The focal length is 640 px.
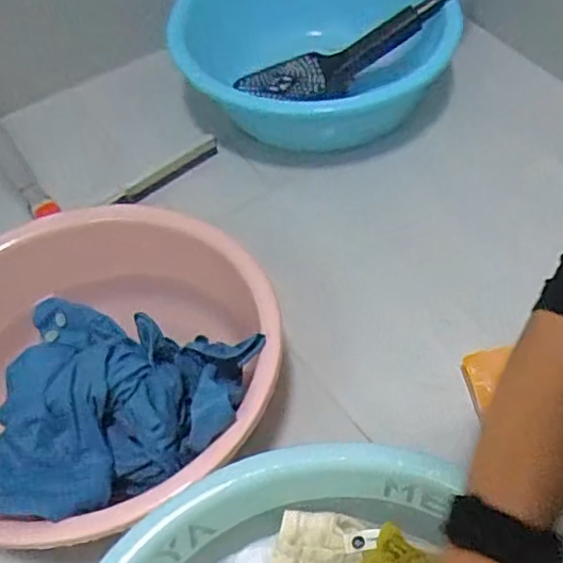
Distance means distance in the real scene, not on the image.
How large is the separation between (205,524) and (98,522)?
7.8cm

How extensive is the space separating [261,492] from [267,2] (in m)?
0.722

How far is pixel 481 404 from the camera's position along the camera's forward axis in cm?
59.7

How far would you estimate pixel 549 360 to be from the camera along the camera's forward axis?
1.005 ft

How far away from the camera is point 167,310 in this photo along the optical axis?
27.74 inches

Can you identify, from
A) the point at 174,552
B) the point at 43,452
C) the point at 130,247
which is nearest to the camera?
the point at 174,552

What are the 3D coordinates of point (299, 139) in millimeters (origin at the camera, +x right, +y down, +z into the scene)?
(28, -175, 863)

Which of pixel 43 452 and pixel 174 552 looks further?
pixel 43 452

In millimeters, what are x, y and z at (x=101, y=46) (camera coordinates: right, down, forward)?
(-252, -330, 1051)

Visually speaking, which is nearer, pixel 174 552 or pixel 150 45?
pixel 174 552

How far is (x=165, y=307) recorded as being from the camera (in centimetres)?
70.4

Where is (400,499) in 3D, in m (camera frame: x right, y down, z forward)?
(0.092, 0.170, 0.473)

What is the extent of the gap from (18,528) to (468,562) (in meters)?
0.347

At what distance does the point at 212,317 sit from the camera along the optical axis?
70.6 cm

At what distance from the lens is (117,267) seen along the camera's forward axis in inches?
27.17

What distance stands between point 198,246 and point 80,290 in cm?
12.6

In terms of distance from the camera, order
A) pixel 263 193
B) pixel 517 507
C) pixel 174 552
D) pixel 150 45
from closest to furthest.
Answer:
pixel 517 507 → pixel 174 552 → pixel 263 193 → pixel 150 45

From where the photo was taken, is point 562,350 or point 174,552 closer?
point 562,350

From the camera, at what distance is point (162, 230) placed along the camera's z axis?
67.7 centimetres

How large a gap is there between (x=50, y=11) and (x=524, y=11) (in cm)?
63.9

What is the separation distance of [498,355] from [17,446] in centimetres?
43.2

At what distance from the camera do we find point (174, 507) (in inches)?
18.40

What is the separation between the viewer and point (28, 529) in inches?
18.92
